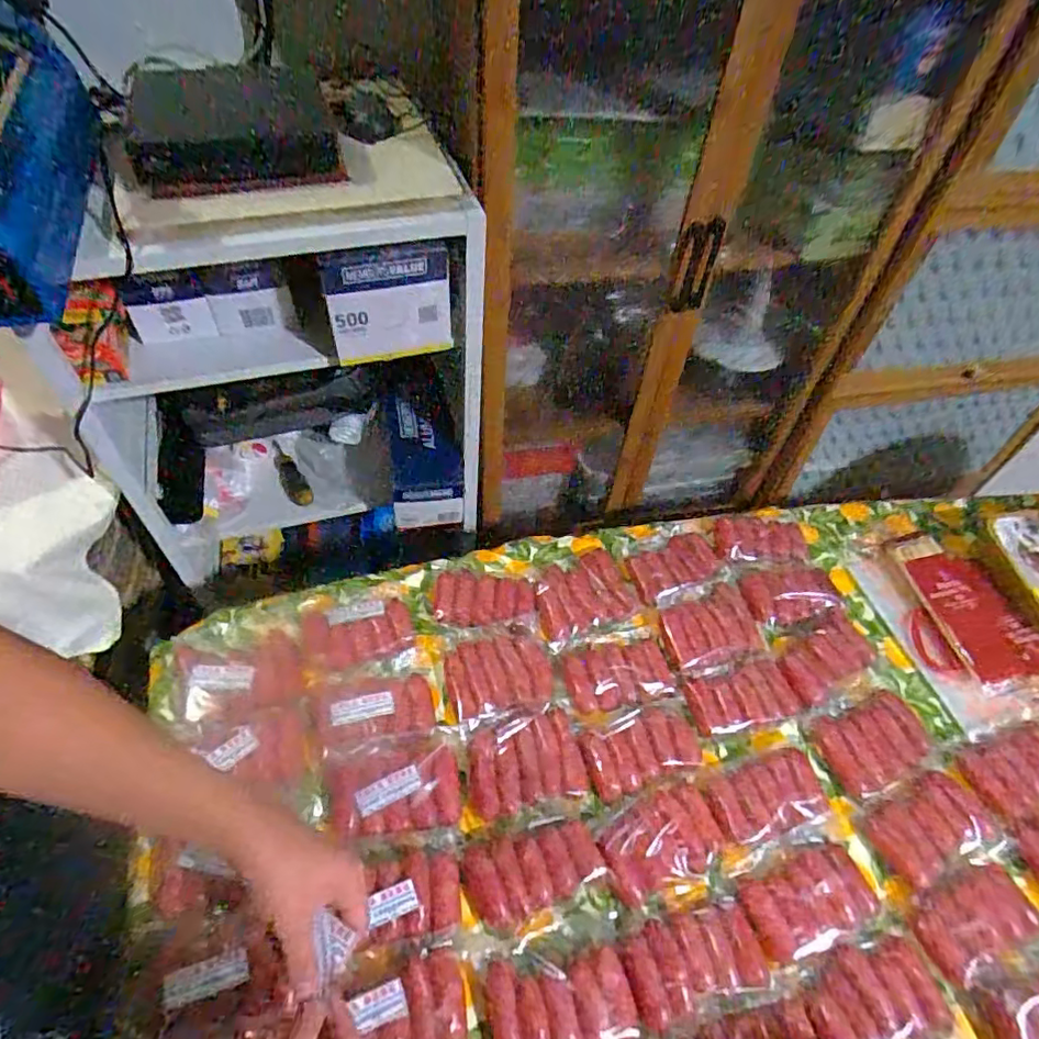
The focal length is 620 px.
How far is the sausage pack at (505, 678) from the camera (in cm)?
75.9
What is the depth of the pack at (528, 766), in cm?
69.9
